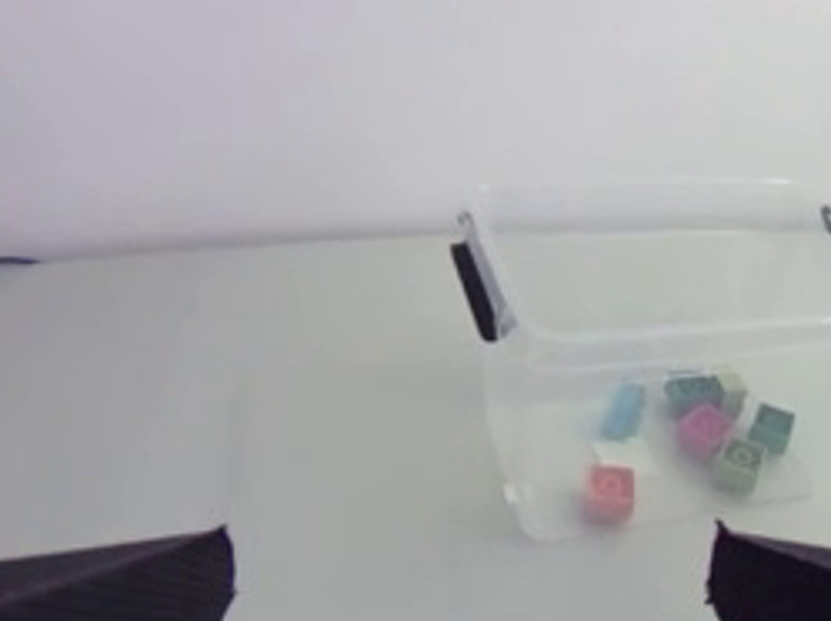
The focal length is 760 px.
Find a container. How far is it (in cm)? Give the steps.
Pixel: (712, 278)
Edge pixels: (686, 184), (734, 505)
Size in the image = √((734 − 686)² + (505 − 184)²) = 325 px
Actual size ≈ 23.0 cm
Distance from the camera = focal length × actual size / size in the image = 760 × 23.0 / 325 = 53.8 cm
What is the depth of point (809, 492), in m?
0.512
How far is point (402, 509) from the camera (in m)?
0.500
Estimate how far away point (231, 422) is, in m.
0.561
